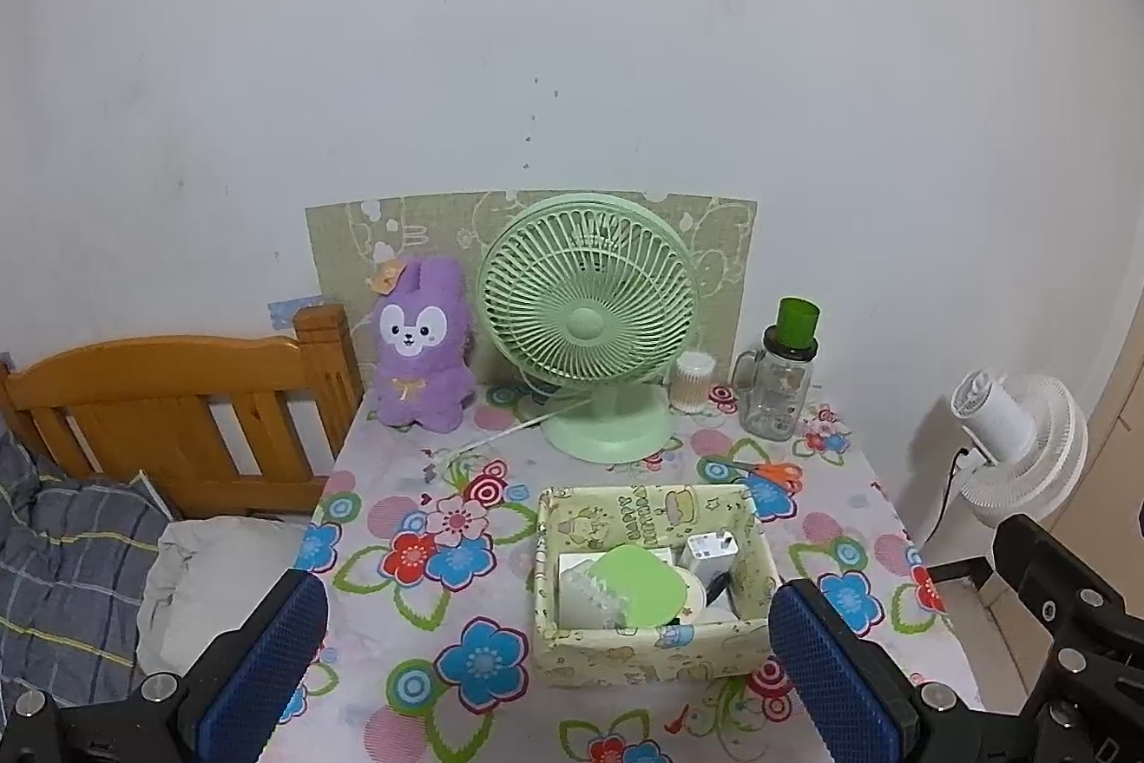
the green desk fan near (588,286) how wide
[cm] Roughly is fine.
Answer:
21cm
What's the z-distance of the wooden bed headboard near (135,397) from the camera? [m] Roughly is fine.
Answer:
0.75m
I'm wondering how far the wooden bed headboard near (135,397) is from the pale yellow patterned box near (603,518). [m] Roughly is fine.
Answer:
0.84m
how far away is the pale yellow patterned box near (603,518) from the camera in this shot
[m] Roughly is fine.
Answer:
0.49m
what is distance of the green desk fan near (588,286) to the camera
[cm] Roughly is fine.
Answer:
47cm
